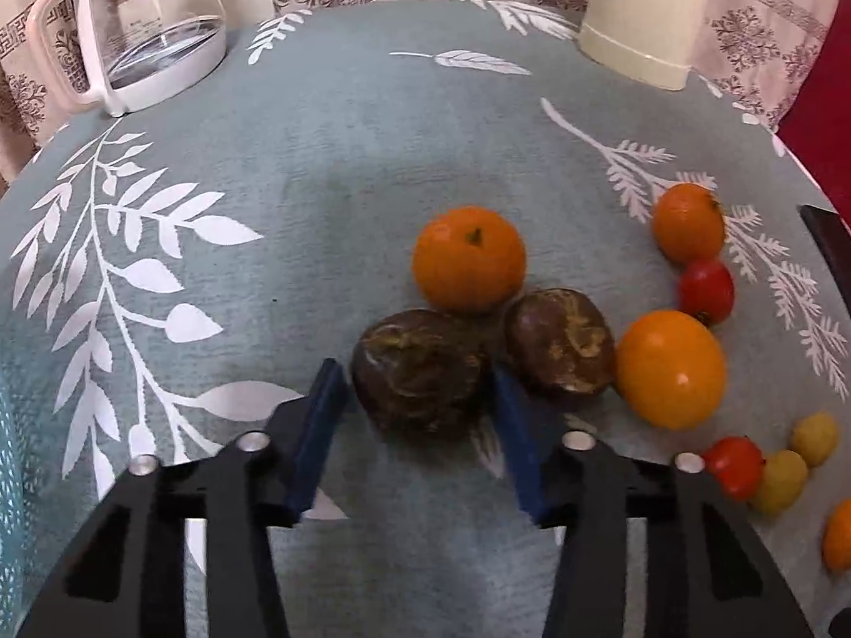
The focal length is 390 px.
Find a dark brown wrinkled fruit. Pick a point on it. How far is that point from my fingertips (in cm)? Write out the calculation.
Where the fingertips would meet: pixel (412, 373), depth ≈ 13.1 cm
Dark brown wrinkled fruit: pixel (418, 366), depth ≈ 10.6 cm
Ahead = object depth − fingertip depth = 10.6 − 13.1 = -2.5 cm
Right of the fingertips ≈ 0.2 cm
Down from the fingertips ≈ -0.9 cm
Distance = √(ahead² + right² + down²) = √((-2.5)² + 0.2² + (-0.9)²) = 2.7 cm
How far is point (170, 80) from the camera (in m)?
0.264
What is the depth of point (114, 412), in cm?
11.2
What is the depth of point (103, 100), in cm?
24.3
